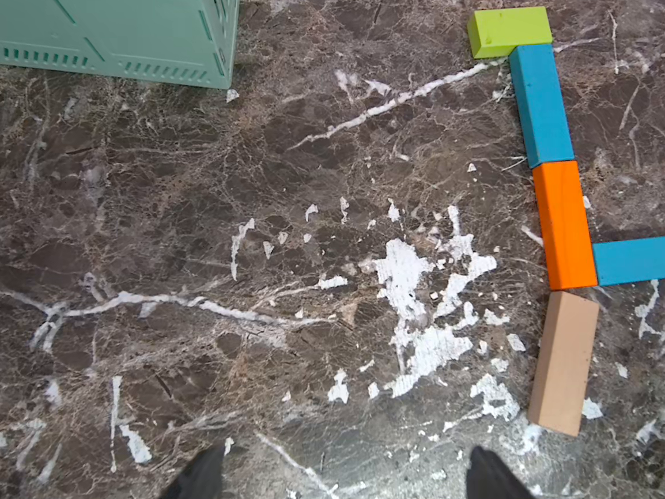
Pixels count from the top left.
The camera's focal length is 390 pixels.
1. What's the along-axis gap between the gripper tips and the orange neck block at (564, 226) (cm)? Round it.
20 cm
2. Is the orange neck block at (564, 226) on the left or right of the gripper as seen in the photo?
right
